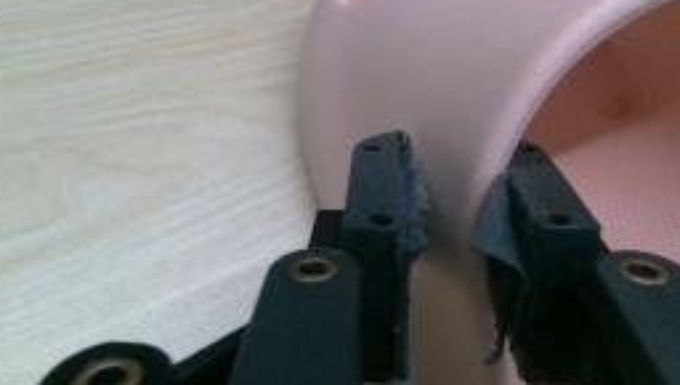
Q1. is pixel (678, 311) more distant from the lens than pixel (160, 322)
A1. No

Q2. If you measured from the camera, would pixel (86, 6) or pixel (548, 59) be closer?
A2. Pixel (548, 59)

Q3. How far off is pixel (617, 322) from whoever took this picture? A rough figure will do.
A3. 6 cm

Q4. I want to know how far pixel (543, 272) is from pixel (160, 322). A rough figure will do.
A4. 9 cm

